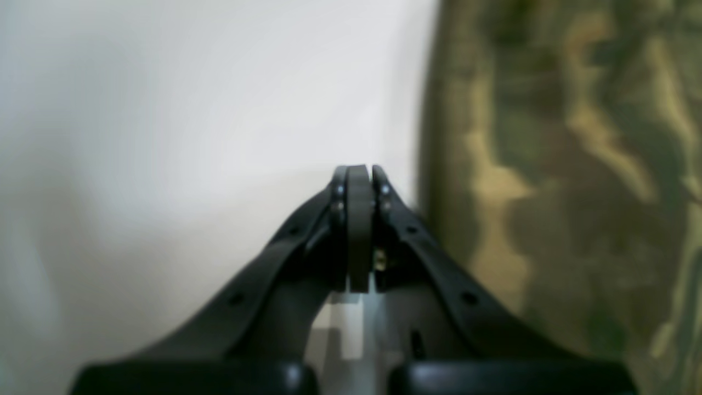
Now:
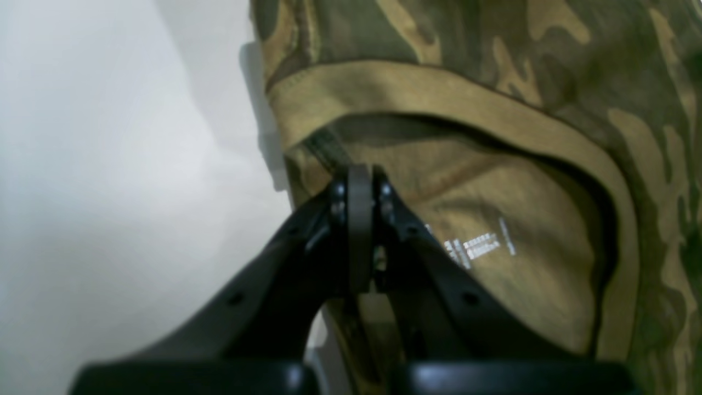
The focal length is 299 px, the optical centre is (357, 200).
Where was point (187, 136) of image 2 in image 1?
[408, 114]
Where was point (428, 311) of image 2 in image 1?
on the gripper
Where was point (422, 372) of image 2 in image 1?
on the gripper
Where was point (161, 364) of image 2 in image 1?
on the gripper
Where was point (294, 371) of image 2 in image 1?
on the gripper
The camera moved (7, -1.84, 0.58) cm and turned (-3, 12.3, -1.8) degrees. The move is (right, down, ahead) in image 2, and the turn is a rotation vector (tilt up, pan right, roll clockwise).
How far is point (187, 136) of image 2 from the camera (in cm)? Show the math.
Same point in image 1: (408, 114)
Lens distortion: small
Without the rotation = (408, 114) rotated by (3, -12.3, 1.8) degrees = (347, 99)
Disparity in x = 347 − 187 = 160 px
Pixels from centre = 347 − 357 = -10 px
Depth = (focal length × move right − pixels from centre × move ahead) / disparity = (299 × 7 − (-10) × 0.58) / 160 = (2093 − (-5.8)) / 160 = 2098.8 / 160 = 13.1 cm
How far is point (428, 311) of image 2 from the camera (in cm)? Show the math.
Same point in image 1: it moves with the camera, so can't triangulate
Estimated depth ≈ 6.9 cm
